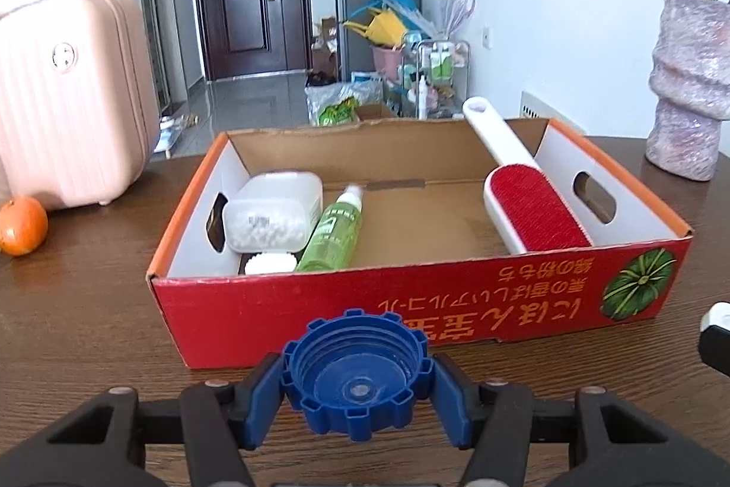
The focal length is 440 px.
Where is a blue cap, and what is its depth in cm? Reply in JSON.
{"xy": [356, 374], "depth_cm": 14.8}
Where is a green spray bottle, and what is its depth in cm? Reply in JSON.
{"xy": [330, 251], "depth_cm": 30.1}
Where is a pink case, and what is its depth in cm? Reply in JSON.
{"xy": [59, 79], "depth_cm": 34.1}
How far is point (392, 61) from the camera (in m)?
2.37
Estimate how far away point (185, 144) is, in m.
2.81
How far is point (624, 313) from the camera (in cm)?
25.9
